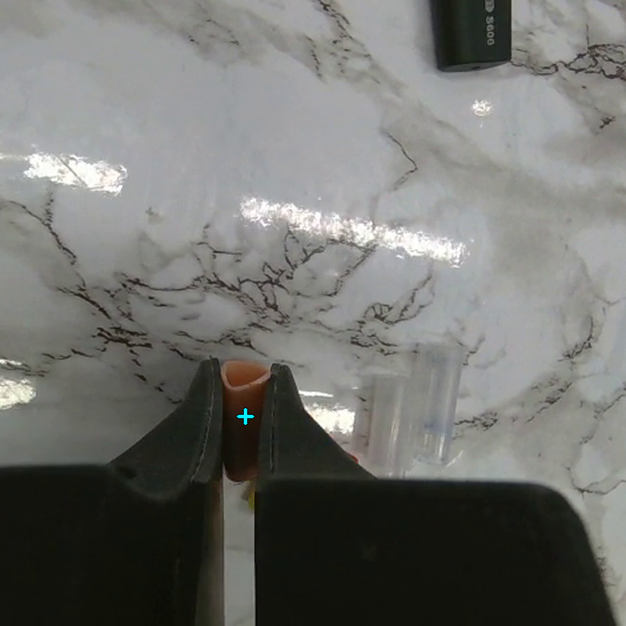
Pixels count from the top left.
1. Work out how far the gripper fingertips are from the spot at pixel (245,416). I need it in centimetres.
2.8 cm
